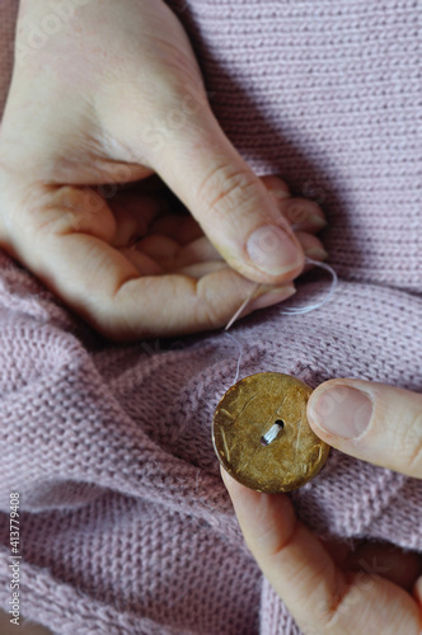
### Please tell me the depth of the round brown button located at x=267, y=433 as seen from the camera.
20.7 centimetres

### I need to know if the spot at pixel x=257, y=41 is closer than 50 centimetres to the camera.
yes

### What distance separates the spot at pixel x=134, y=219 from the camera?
28.6 centimetres

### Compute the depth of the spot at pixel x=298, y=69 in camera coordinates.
26.0 centimetres

